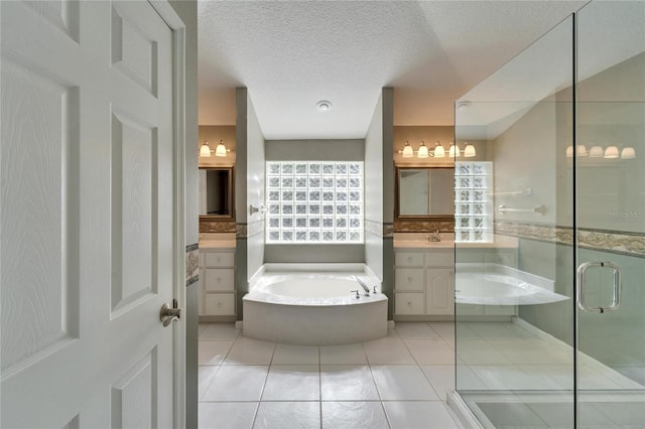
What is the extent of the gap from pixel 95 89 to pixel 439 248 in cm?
349

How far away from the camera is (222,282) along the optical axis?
3598 mm

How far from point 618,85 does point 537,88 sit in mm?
338

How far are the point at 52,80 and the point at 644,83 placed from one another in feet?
7.50

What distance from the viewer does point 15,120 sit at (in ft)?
2.00

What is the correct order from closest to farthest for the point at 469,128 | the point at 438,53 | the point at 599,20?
1. the point at 599,20
2. the point at 469,128
3. the point at 438,53

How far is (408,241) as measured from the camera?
4.32 metres

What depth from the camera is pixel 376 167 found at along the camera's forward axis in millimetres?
3760

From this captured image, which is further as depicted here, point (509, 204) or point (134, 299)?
point (509, 204)

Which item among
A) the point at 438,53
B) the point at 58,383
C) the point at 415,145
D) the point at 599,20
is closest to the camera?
the point at 58,383

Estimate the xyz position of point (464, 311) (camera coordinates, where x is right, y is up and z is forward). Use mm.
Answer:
(979, -672, 2166)

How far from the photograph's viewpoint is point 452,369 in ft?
8.36

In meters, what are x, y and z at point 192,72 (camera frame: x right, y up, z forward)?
(-0.60, 0.66, 1.45)

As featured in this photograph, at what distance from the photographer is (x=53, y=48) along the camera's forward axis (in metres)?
0.68

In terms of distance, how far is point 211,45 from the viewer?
266cm

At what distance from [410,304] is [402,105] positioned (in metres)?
2.36

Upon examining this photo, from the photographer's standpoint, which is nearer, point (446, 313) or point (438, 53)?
point (438, 53)

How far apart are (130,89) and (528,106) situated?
80.0 inches

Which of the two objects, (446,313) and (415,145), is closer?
(446,313)

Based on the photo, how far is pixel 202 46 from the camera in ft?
8.73

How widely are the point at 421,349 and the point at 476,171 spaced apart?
5.62 feet

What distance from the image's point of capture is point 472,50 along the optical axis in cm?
270

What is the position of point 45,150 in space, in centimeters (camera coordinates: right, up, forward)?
(-60, 14, 68)
